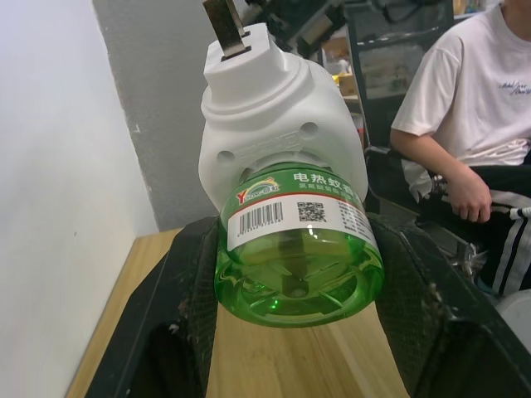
Planning a pinch grasp on the small green bottle: how wide is it?
=> Around 3.5cm, I'd say.
Depth reading at the small green bottle?
=> I'd estimate 6.8cm.
